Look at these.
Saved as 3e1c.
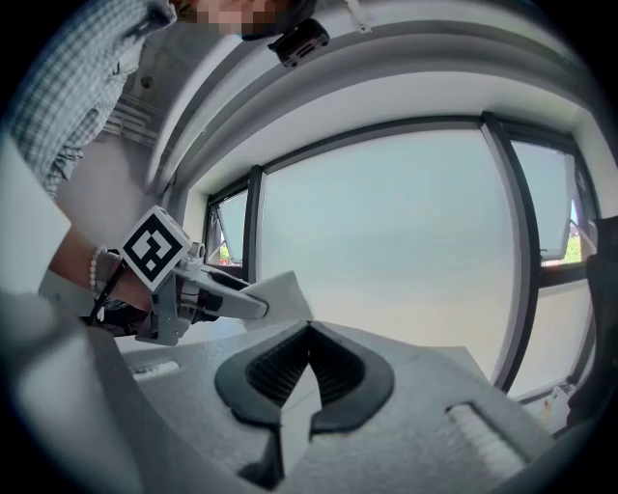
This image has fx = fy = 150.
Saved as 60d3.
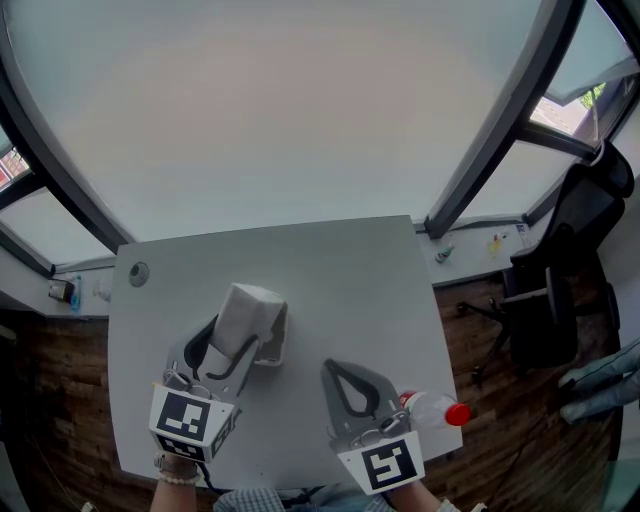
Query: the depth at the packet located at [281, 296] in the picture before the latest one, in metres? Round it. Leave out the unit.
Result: 0.20
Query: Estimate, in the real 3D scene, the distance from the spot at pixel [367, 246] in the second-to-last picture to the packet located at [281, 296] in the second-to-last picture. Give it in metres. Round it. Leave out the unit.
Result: 0.64
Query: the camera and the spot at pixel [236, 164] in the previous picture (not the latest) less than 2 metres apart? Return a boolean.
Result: True
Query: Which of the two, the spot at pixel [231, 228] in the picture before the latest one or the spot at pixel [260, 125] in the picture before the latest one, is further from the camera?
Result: spot at pixel [231, 228] in the picture before the latest one
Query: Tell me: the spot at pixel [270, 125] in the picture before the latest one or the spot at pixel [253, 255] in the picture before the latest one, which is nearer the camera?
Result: spot at pixel [270, 125] in the picture before the latest one
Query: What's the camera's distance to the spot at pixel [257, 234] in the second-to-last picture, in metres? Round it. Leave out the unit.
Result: 1.07
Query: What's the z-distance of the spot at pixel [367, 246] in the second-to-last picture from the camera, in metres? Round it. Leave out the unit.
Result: 0.75
